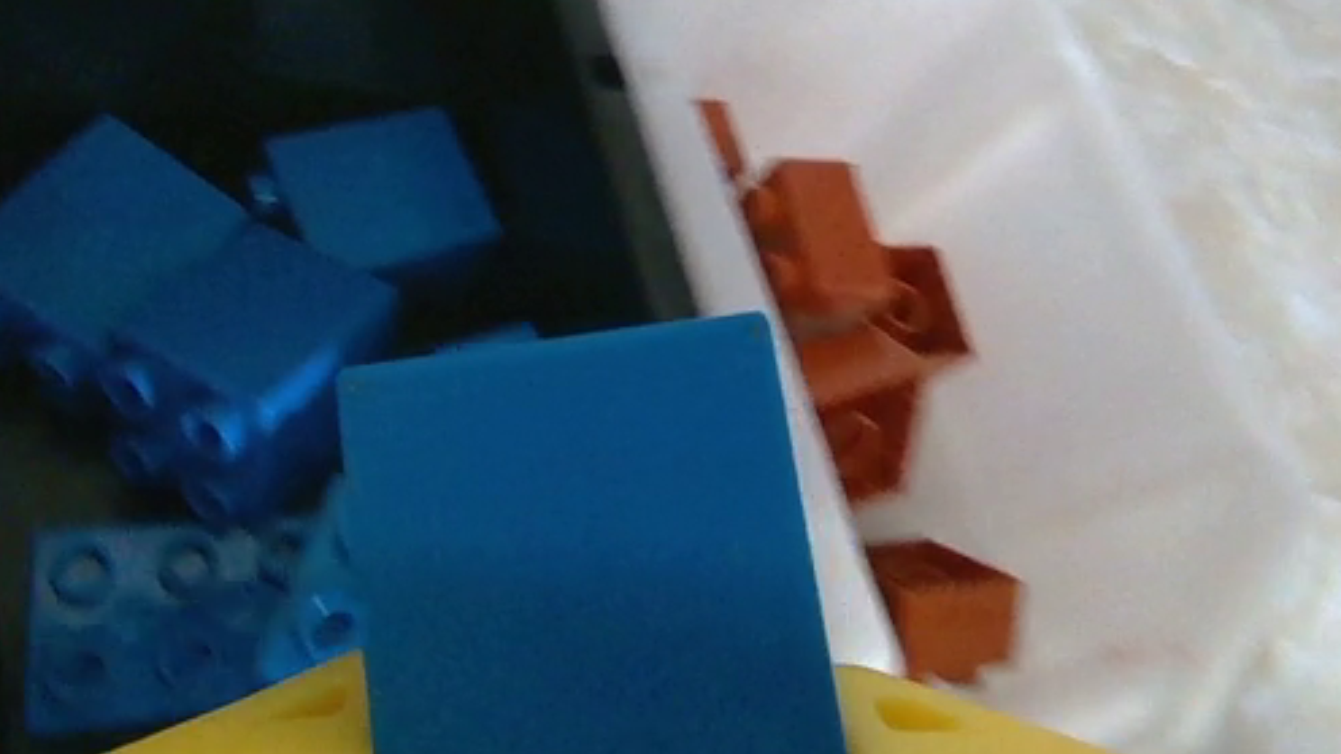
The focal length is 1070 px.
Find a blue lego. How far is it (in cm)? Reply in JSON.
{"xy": [109, 214], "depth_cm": 18.4}
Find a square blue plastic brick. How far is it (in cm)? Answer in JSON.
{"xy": [604, 679], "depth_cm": 7.1}
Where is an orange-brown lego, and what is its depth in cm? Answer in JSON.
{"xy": [950, 604], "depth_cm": 21.5}
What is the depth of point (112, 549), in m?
0.173
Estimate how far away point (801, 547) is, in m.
0.073
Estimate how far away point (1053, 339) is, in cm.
24.8
